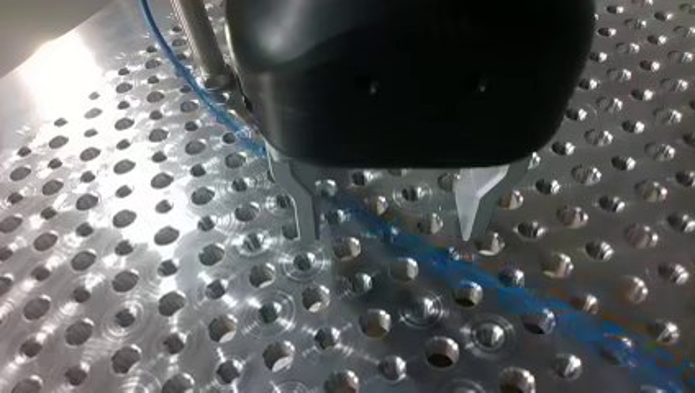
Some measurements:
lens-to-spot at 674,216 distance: 0.16 metres
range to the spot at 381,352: 0.14 metres
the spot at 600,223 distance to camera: 0.16 metres
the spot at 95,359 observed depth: 0.15 metres
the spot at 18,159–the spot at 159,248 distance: 0.09 metres
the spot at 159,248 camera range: 0.17 metres
